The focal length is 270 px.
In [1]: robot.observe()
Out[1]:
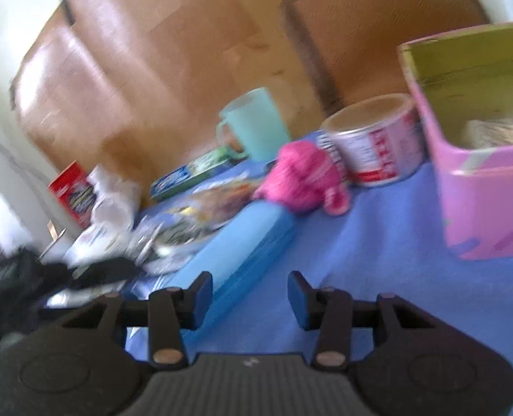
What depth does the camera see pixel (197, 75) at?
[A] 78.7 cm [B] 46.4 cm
[B]

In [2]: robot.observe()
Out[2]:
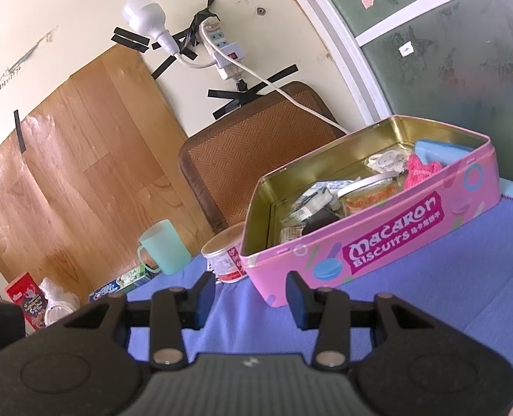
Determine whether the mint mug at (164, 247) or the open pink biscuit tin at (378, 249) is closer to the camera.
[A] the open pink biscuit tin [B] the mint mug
[A]

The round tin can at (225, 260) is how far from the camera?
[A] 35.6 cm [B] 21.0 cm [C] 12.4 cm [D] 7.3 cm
[A]

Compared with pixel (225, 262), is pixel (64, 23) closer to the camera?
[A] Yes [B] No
[B]

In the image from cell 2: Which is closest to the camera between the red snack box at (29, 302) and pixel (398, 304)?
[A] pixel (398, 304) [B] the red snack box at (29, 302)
[A]

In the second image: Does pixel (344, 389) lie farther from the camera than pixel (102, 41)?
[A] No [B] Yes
[A]

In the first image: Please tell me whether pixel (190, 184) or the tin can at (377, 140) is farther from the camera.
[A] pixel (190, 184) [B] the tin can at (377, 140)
[A]

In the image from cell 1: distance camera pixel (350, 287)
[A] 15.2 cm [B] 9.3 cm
[A]

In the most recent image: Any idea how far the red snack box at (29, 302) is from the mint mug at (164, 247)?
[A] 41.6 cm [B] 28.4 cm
[A]

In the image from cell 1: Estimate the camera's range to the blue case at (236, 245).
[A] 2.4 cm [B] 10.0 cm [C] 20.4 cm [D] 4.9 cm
[C]

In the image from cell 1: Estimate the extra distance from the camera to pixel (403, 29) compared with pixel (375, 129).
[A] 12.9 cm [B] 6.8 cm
[A]

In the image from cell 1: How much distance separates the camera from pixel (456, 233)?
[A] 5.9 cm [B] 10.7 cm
[B]

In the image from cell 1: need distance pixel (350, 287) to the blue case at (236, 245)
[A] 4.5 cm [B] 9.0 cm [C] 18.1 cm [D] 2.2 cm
[B]

